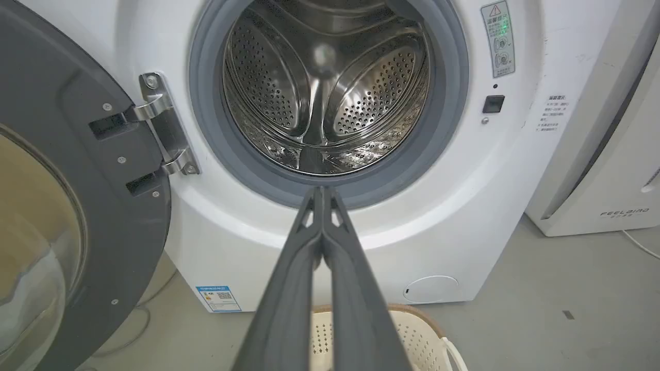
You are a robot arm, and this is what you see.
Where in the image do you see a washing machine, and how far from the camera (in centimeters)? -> <520, 170>, 34.6 cm
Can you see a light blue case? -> nope
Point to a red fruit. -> No red fruit in view, so I can't say.
